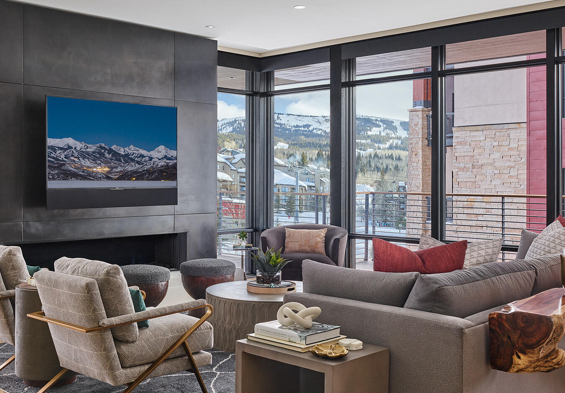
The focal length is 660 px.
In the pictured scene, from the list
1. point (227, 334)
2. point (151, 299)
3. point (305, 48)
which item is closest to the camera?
point (227, 334)

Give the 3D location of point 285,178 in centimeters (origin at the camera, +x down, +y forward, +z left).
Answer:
(-22, 828, -4)

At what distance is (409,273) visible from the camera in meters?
3.00

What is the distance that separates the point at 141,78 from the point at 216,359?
3172mm

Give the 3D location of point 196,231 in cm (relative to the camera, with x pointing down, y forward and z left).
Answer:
(38, 699, 92)

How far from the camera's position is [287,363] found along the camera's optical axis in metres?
2.92

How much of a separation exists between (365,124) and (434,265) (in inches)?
174

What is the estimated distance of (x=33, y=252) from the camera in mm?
5883

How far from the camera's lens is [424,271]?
333 centimetres

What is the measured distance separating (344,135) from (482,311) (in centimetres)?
471

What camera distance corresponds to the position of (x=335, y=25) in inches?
261

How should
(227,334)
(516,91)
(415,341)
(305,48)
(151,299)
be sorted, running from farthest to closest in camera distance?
1. (516,91)
2. (305,48)
3. (151,299)
4. (227,334)
5. (415,341)

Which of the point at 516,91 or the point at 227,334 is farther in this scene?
the point at 516,91

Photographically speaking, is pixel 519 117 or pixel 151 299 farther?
pixel 519 117

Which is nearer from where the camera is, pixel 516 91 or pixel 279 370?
pixel 279 370

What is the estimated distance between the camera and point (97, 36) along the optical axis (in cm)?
613

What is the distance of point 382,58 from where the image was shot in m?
7.20

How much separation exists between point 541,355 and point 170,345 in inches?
74.5

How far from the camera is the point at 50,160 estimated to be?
5.62m

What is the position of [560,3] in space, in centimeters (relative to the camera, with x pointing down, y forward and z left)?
(-168, 581, -241)

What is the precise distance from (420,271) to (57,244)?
387 cm

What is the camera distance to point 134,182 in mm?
6308

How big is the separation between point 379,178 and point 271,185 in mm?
1443
